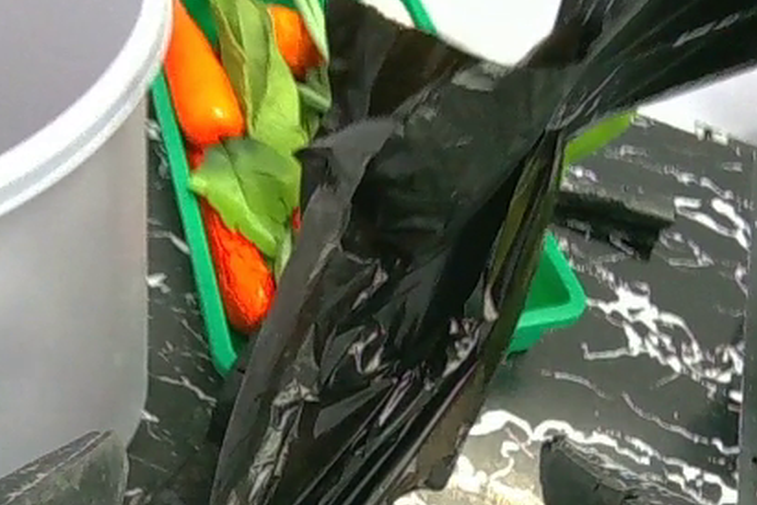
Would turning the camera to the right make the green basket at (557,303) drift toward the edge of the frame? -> No.
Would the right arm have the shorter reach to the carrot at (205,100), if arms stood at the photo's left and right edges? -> No.
